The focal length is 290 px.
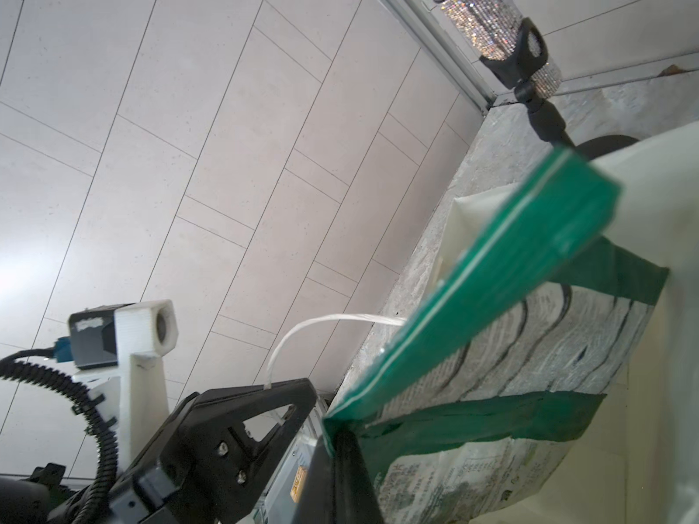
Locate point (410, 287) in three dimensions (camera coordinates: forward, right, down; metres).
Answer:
(0.607, 0.123, 0.050)

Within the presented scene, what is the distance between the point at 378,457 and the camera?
0.103 metres

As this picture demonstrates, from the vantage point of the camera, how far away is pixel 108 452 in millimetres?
169

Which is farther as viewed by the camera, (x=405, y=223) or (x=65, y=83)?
(x=405, y=223)

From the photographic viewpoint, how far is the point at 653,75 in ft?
1.291

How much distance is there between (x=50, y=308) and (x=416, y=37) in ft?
2.544

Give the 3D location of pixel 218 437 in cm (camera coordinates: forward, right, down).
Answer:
(19.5, -9.0, 11.3)

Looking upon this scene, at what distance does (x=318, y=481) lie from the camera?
2.71 inches

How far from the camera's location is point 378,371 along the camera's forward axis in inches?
3.31

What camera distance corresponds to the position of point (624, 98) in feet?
1.359

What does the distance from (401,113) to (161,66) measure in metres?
0.420

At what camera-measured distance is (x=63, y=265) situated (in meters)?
0.461

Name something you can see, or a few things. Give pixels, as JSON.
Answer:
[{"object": "cord handle", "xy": [340, 316]}]

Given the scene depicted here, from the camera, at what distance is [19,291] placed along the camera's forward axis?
17.57 inches

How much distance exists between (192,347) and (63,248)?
261 mm

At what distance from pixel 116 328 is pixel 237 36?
1.556ft

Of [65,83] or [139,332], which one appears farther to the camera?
[65,83]
